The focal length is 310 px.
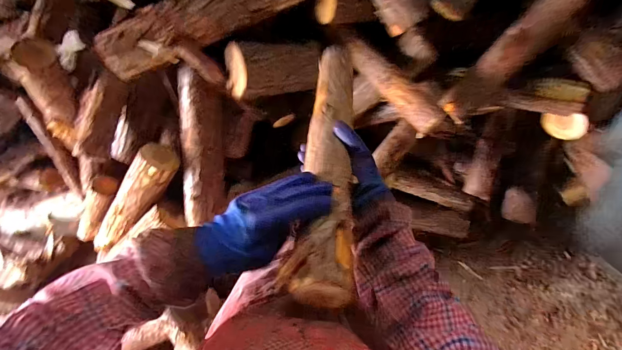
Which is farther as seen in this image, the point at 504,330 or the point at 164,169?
the point at 504,330

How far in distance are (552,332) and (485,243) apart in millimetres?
502

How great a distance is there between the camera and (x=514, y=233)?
1.222 meters

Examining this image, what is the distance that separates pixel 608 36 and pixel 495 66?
1.192 feet

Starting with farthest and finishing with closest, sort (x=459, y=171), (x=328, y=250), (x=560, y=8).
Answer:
1. (x=459, y=171)
2. (x=560, y=8)
3. (x=328, y=250)

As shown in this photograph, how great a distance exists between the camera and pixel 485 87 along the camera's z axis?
78.9 centimetres

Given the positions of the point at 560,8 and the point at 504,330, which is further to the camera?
the point at 504,330

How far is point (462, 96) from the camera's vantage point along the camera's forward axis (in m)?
0.828

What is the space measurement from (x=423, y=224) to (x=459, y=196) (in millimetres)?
176

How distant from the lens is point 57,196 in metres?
1.302

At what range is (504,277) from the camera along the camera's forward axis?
1.286 metres

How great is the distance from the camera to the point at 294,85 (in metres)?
0.839

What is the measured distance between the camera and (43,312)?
0.938 ft

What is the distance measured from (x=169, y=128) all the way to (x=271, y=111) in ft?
1.120

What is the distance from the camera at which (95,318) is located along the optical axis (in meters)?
0.294

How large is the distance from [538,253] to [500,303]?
0.891 feet

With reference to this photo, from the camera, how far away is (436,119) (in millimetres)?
735

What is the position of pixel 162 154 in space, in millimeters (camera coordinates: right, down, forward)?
(-405, -56, 835)

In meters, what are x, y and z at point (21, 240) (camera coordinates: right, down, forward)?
(-1.376, 0.313, 1.452)

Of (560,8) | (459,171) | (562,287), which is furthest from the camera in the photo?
(562,287)

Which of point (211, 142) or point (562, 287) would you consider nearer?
point (211, 142)

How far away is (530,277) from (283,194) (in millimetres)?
1358

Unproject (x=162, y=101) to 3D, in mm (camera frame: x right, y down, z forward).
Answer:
(-421, -208, 866)
